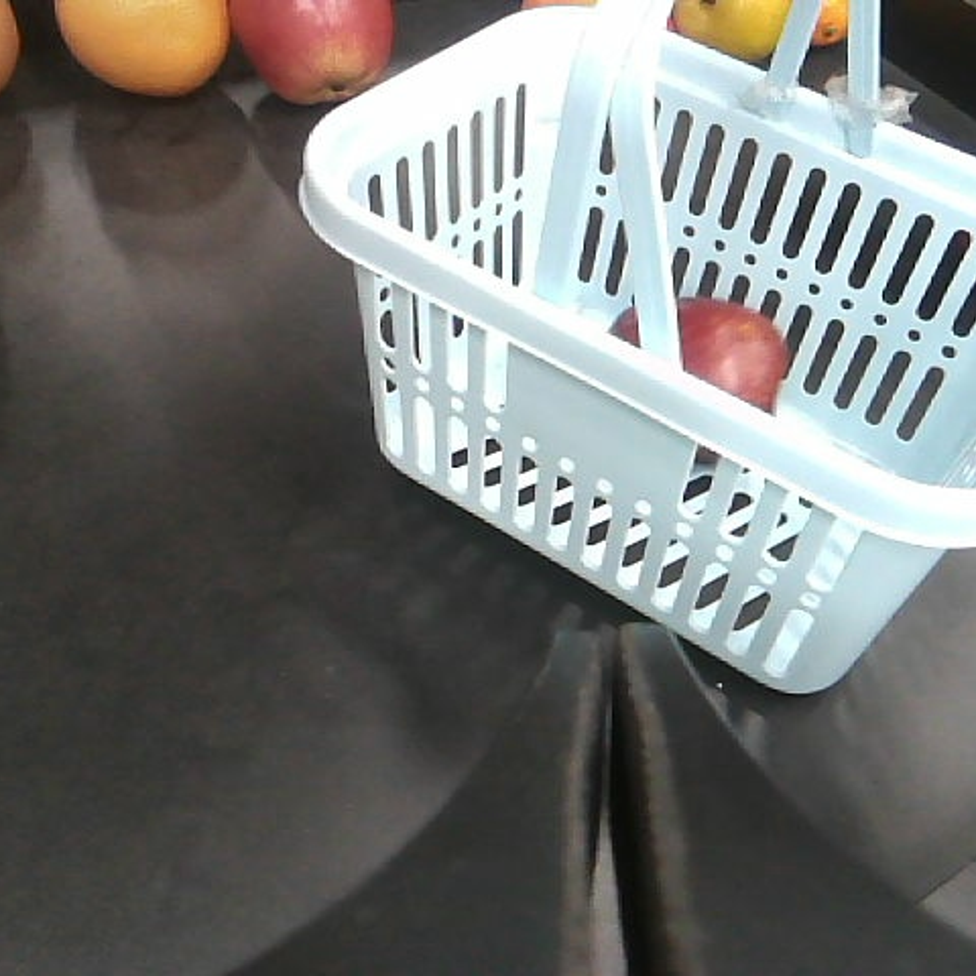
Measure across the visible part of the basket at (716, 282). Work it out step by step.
True span ≈ 22.9 cm
Endpoints: (485, 518), (880, 116)
Apparent span = √((880 - 485)² + (518 - 116)²) = 564 px
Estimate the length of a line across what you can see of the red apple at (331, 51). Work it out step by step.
True span ≈ 8.5 cm
Endpoints: (245, 51), (391, 51)
Apparent span = 391 - 245 = 146 px
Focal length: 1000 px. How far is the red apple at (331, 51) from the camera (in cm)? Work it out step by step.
Distance from the camera = focal length × true span / apparent span = 1000 × 8.5 / 146 = 58.2 cm
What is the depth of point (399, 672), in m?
0.382
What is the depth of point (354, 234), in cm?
32.2
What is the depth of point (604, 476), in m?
0.349
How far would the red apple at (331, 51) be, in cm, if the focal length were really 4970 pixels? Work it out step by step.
Distance from the camera = focal length × true span / apparent span = 4970 × 8.5 / 146 = 289.3 cm
